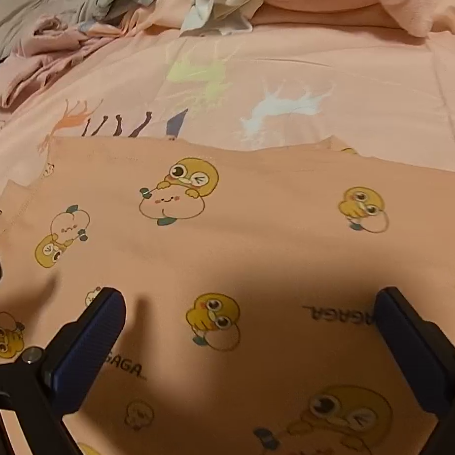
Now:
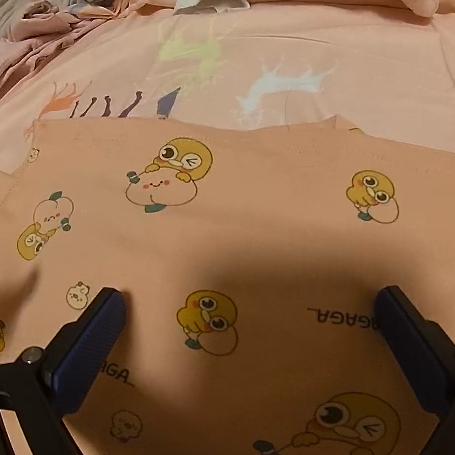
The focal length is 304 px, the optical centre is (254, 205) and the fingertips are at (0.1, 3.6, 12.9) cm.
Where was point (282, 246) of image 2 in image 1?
[281, 253]
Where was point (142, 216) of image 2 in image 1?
[154, 228]
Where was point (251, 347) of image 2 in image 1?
[252, 343]
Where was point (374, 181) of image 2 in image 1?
[364, 196]
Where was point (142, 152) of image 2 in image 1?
[153, 170]
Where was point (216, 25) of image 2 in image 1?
[220, 47]
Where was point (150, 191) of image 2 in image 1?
[162, 206]
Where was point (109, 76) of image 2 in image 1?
[119, 95]
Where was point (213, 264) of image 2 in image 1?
[219, 270]
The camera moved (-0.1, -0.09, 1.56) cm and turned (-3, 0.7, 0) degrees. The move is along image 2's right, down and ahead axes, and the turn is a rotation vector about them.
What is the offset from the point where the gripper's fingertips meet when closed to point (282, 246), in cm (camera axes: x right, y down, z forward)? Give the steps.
In image 1: (281, 253)
Lens distortion: small
Without the rotation = (281, 253) rotated by (3, -0.7, 0) degrees = (277, 237)
Parallax in y = 237 - 246 = -9 px, too small to triangulate
Estimated depth: about 12.0 cm
Right of the camera = (x - centre x) * depth / focal length = (282 - 254) * 12.0 / 304 = 1.1 cm
Down from the camera = (y - centre y) * depth / focal length = (246 - 205) * 12.0 / 304 = 1.6 cm
From the fingertips = (right, down, depth) - fingertips = (1.1, 1.6, 12.0) - (0.1, 3.6, 12.9) = (1.0, -2.0, -0.9) cm
Between the fingers? no
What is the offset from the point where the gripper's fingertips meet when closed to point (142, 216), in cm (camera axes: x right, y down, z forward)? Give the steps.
In image 1: (154, 228)
Lens distortion: small
Without the rotation = (154, 228) rotated by (3, -0.7, 0) degrees = (150, 212)
Parallax in x = 150 - 142 = 8 px, too small to triangulate
Estimated depth: about 13.7 cm
Right of the camera: about -5.3 cm
Down from the camera: about 0.5 cm
From the fingertips = (right, down, depth) - fingertips = (-5.3, 0.5, 13.7) - (0.1, 3.6, 12.9) = (-5.4, -3.1, 0.8) cm
Between the fingers? no
